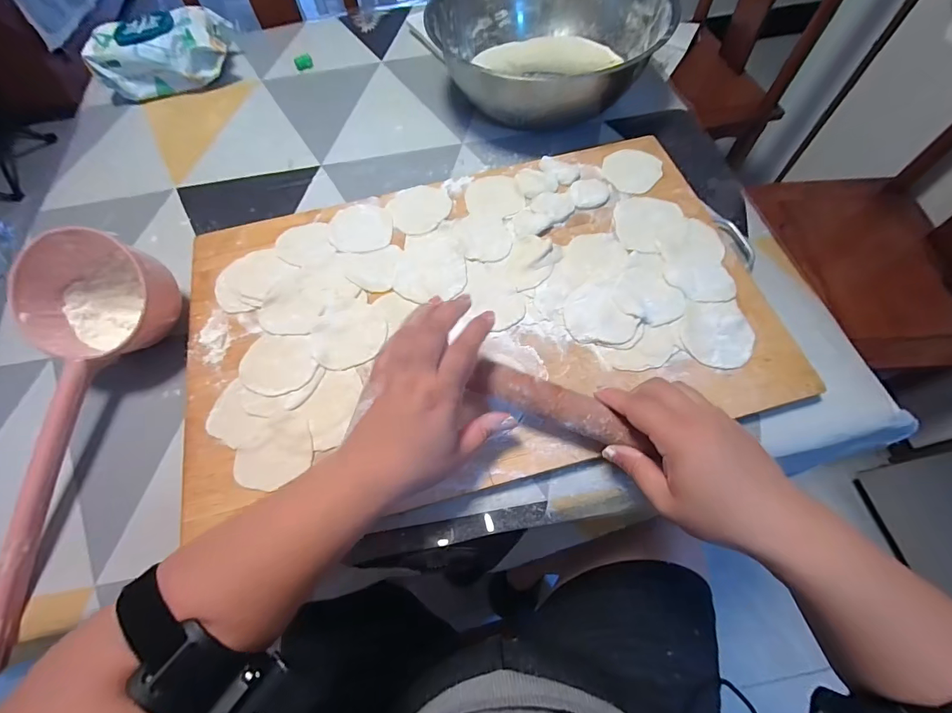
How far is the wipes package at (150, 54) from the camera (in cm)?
60.5
